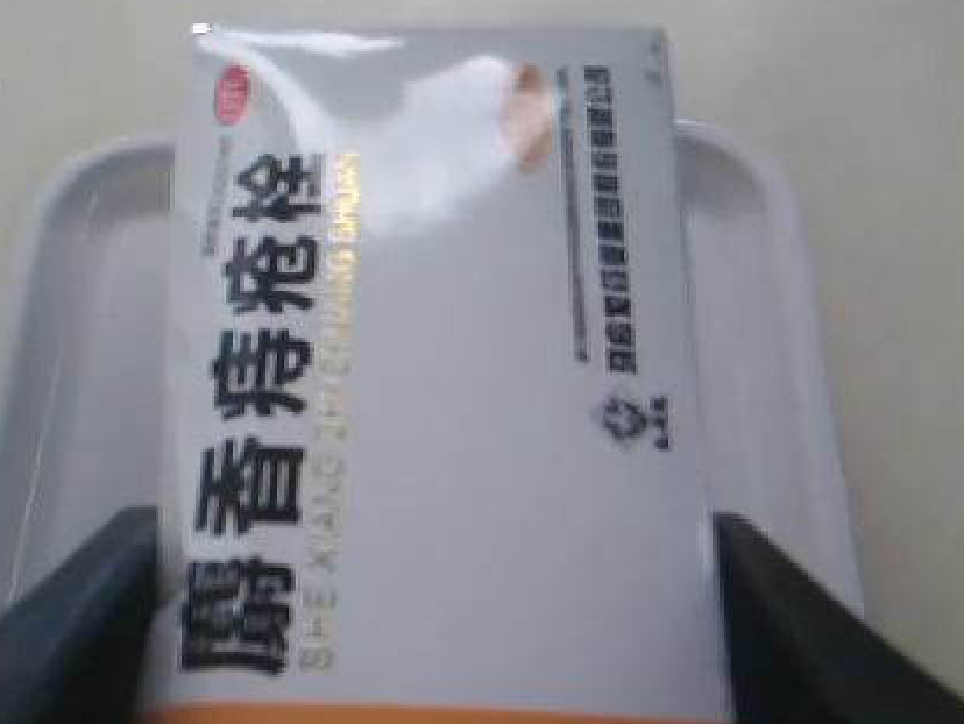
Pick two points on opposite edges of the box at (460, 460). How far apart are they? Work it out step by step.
Physical span ≈ 4.8 cm
Edge pixels: (170, 459), (701, 462)
Span in pixels = √((701 - 170)² + (462 - 459)²) = 531 px
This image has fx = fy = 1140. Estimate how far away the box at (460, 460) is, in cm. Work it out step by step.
Depth = focal length · physical span / span in pixels = 1140 · 4.8 / 531 = 10.3 cm
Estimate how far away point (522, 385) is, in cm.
10.5
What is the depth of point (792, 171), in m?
0.294
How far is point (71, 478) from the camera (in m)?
0.269
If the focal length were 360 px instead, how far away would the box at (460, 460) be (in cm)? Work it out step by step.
Depth = focal length · physical span / span in pixels = 360 · 4.8 / 531 = 3.3 cm
